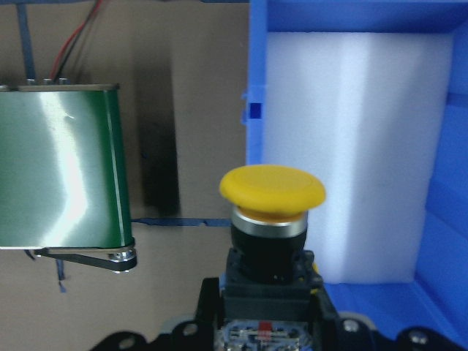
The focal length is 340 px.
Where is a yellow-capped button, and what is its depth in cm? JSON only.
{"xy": [270, 190], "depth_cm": 13.1}
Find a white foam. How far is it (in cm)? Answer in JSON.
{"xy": [355, 105], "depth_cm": 32.5}
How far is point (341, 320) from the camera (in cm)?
11.3
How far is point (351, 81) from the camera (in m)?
0.319
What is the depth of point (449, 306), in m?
0.319
